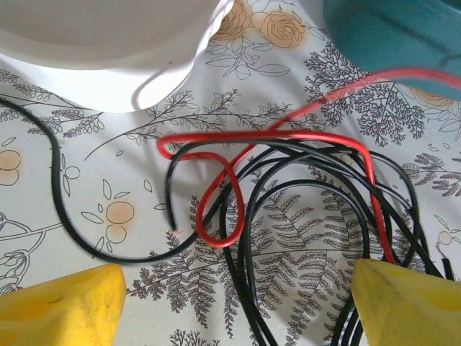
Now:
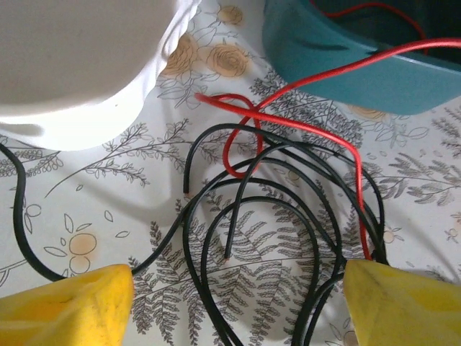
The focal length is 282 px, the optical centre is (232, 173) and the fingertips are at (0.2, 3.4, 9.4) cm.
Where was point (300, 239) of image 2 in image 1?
[348, 230]
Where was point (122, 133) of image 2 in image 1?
[167, 99]
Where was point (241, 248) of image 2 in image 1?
[285, 233]
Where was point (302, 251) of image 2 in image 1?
[350, 244]
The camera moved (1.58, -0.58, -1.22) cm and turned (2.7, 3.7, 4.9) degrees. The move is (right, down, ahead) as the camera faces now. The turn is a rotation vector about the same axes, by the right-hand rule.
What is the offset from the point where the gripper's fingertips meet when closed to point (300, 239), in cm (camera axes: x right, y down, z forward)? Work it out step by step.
In image 1: (348, 230)
Lens distortion: small
With the camera's turn undone = (348, 230) rotated by (-2.7, -3.7, -4.9) degrees = (333, 233)
Disparity in x = 333 - 300 = 33 px
Pixels from centre = 333 - 232 = 101 px
Depth = (focal length * move right - pixels from centre * move ahead) / disparity = (282 * 1.58 - 101 * (-1.22)) / 33 = (445.56 - (-123.22)) / 33 = 568.78 / 33 = 17.2 cm
Right of the camera = (x - centre x) * depth / focal length = (300 - 232) * 17.2 / 282 = 4.1 cm
Down from the camera = (y - centre y) * depth / focal length = (239 - 173) * 17.2 / 282 = 4.0 cm
Offset = (right, down, depth) - fingertips = (4.1, 4.0, 17.2) - (0.2, 3.4, 9.4) = (3.9, 0.6, 7.8) cm
Is that point where the fingertips would close? no
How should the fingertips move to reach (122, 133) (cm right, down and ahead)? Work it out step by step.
In image 1: (167, 99)
Lens distortion: small
With the camera's turn undone = (167, 99) rotated by (-2.7, -3.7, -4.9) degrees = (143, 118)
Disparity in x = 143 - 122 = 21 px
Pixels from centre = 143 - 232 = -89 px
Depth = (focal length * move right - pixels from centre * move ahead) / disparity = (282 * 1.58 - (-89) * (-1.22)) / 21 = (445.56 - 108.58) / 21 = 336.98 / 21 = 16.0 cm
Right of the camera = (x - centre x) * depth / focal length = (122 - 232) * 16.0 / 282 = -6.2 cm
Down from the camera = (y - centre y) * depth / focal length = (133 - 173) * 16.0 / 282 = -2.3 cm
Offset = (right, down, depth) - fingertips = (-6.2, -2.3, 16.0) - (0.2, 3.4, 9.4) = (-6.4, -5.7, 6.6) cm
Is that point where the fingertips would close? no
